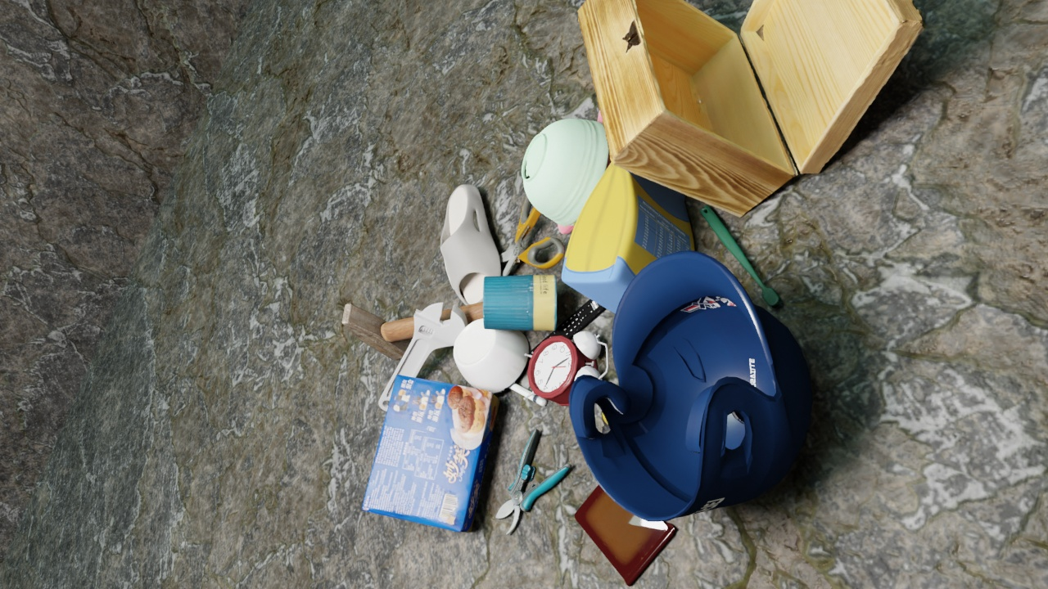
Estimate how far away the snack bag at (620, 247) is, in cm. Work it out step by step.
Endpoints: (662, 185), (598, 304)
True span: about 17.6 cm
Span in the image = sqrt((662 - 598)^2 + (304 - 185)^2) = 135 px
Focal length: about 750 px
Depth = focal length * true span / span in the image = 750 * 17.6 / 135 = 97.8 cm
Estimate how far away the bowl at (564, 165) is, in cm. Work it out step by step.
Endpoints: (596, 121), (543, 214)
True span: about 14.7 cm
Span in the image = sqrt((596 - 543)^2 + (214 - 121)^2) = 107 px
Depth = focal length * true span / span in the image = 750 * 14.7 / 107 = 103.0 cm
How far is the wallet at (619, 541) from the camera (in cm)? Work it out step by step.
Endpoints: (585, 500), (654, 558)
True span: about 11.2 cm
Span in the image = sqrt((654 - 585)^2 + (558 - 500)^2) = 90 px
Depth = focal length * true span / span in the image = 750 * 11.2 / 90 = 93.3 cm
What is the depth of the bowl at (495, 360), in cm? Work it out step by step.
Endpoints: (454, 344), (524, 368)
True span: about 11.5 cm
Span in the image = sqrt((524 - 454)^2 + (368 - 344)^2) = 74 px
Depth = focal length * true span / span in the image = 750 * 11.5 / 74 = 116.6 cm
